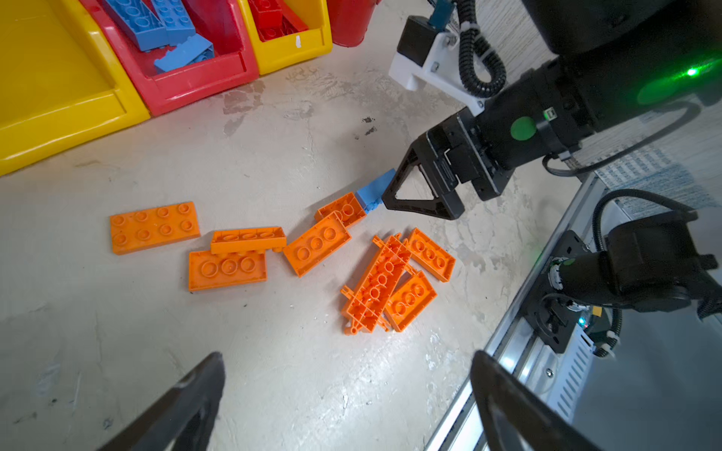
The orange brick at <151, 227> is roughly 3 centimeters across.
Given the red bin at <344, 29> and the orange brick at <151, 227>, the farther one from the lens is the red bin.
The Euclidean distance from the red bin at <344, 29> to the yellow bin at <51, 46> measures 34 centimeters.
